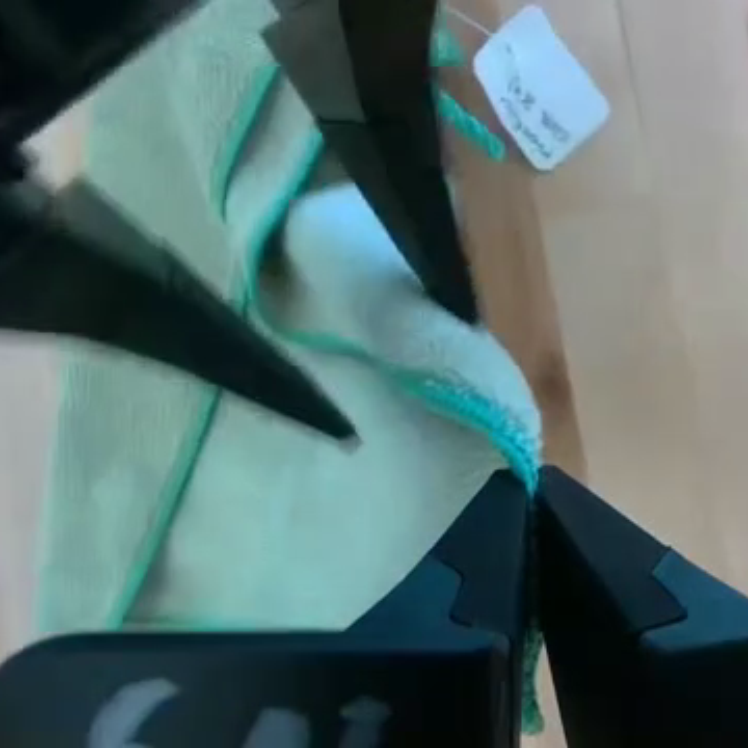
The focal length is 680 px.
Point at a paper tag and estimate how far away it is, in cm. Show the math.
Position in the image: (545, 96)
Endpoints: (499, 115), (577, 60)
Size in the image = √((577 - 499)² + (115 - 60)²) = 95 px
True size ≈ 3.5 cm
Distance = focal length · true size / size in the image = 680 · 3.5 / 95 = 25.1 cm
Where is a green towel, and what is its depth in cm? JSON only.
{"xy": [231, 526], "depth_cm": 27.7}
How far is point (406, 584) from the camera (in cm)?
6.7
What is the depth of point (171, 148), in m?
0.266
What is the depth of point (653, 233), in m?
0.249
